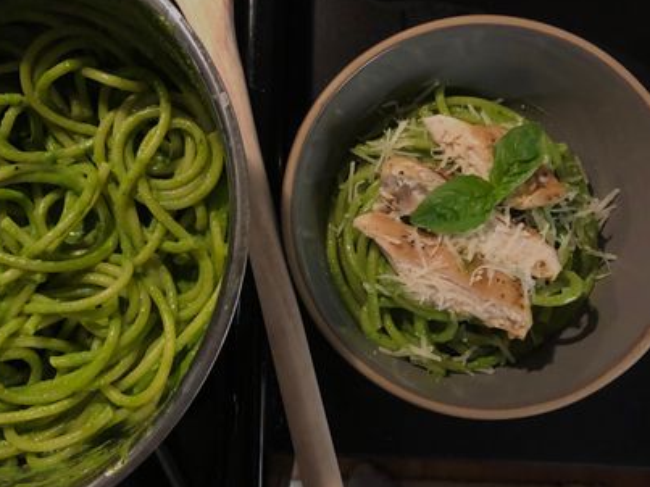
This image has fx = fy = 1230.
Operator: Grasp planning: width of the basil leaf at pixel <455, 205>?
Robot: About 2 cm.
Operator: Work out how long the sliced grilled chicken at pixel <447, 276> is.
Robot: It measures roughly 9 cm.
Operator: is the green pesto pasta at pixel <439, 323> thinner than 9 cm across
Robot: No
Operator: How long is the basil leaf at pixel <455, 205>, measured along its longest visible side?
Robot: 4 cm end to end.
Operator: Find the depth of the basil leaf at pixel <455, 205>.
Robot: Estimated at 50 cm.
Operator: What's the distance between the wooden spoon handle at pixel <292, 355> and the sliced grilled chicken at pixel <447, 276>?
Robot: About 7 cm apart.
